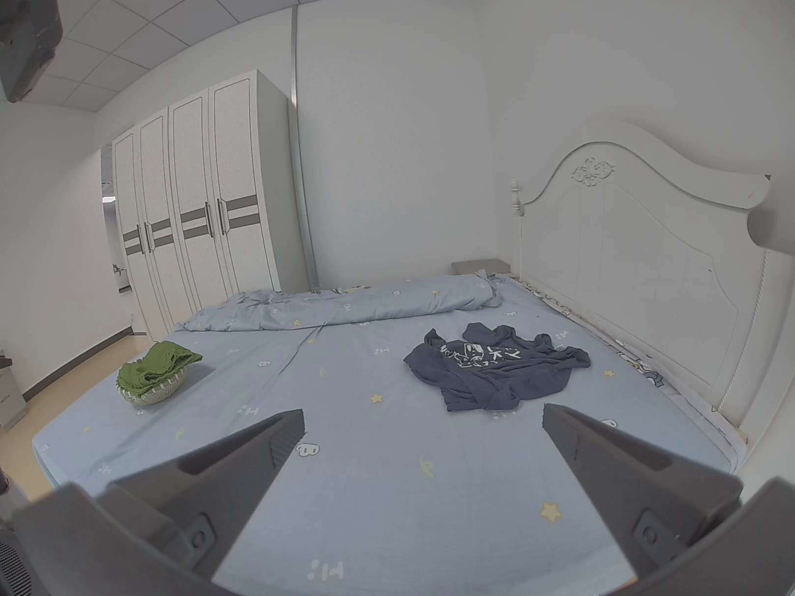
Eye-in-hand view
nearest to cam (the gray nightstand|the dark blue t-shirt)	the dark blue t-shirt
